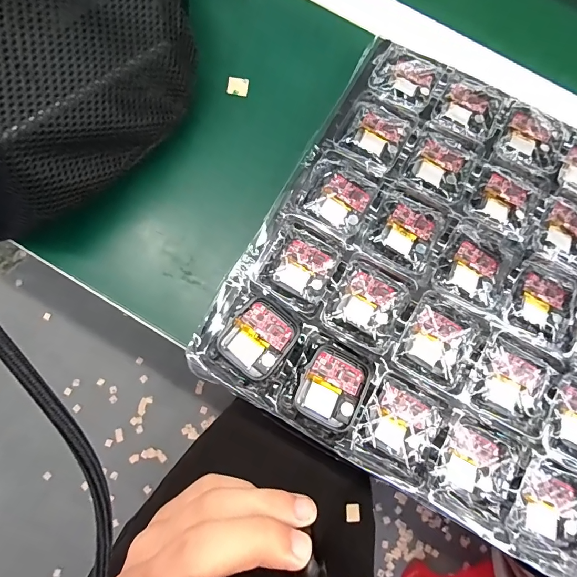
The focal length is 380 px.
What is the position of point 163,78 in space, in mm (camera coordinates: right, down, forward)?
(-82, -138, 250)

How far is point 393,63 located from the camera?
0.287 m

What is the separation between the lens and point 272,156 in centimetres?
30.9

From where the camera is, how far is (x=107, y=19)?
22.2cm

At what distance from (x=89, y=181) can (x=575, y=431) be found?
343 mm

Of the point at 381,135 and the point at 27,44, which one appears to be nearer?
the point at 27,44

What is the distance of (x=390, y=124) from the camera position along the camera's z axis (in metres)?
0.276

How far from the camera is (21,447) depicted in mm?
872

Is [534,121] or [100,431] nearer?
[534,121]

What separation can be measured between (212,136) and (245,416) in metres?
0.255

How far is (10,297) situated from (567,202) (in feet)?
3.690

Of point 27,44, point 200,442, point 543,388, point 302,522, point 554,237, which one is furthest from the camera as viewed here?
point 200,442

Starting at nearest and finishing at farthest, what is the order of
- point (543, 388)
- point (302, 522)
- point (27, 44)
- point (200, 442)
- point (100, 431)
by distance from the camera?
point (302, 522), point (27, 44), point (543, 388), point (200, 442), point (100, 431)

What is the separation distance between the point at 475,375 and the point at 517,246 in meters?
0.089

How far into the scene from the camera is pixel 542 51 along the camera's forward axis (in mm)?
357

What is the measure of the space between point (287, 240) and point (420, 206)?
3.64 inches

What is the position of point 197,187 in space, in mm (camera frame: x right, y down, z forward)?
(-68, -75, 286)

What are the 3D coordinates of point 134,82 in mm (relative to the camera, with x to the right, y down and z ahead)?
(-96, -128, 237)

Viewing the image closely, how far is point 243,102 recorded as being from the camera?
30.8cm

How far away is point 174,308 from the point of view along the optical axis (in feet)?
0.889

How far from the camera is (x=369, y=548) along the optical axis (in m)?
0.409

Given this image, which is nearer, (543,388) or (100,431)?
(543,388)

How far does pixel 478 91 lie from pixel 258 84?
0.170m
